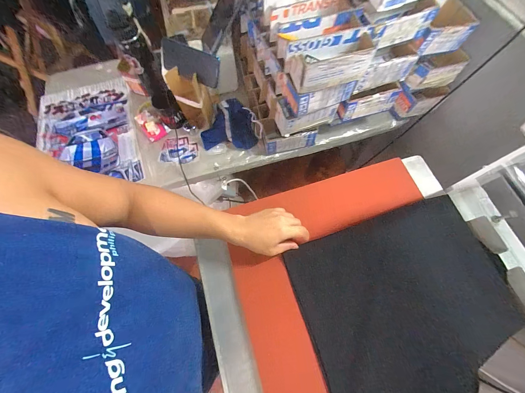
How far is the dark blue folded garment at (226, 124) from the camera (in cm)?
73.0
